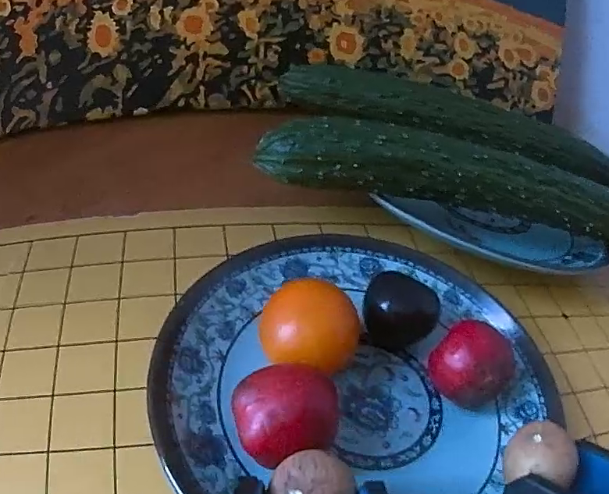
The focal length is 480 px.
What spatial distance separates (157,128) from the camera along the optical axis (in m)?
0.316

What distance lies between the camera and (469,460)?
147 mm

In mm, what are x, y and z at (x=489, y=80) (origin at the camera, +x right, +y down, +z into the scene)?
(158, -155, 388)

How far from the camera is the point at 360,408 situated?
0.520 ft

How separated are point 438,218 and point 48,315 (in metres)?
0.196

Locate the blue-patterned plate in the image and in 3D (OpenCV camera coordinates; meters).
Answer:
(170, 385), at (-0.043, 0.043, 0.145)

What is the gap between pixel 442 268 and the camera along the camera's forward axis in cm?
20.7

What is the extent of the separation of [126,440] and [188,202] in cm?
13.8

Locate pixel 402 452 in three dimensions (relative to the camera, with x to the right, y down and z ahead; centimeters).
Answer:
(3.3, 6.7, 14.7)

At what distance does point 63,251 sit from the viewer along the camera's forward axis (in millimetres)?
206

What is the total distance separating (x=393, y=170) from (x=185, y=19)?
20.3 cm

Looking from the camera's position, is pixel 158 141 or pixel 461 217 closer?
pixel 461 217

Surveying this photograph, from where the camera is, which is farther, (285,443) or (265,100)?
(265,100)

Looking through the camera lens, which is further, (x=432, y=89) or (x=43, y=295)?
(x=432, y=89)

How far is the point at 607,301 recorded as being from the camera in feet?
0.795

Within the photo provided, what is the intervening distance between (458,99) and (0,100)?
0.311 metres

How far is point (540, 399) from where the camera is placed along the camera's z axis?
0.162 metres

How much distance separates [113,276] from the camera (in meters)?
0.197

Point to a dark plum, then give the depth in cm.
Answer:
(400, 310), 17.0 cm

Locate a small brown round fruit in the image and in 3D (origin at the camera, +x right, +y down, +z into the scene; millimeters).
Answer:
[307,490], at (1, 57, 103)
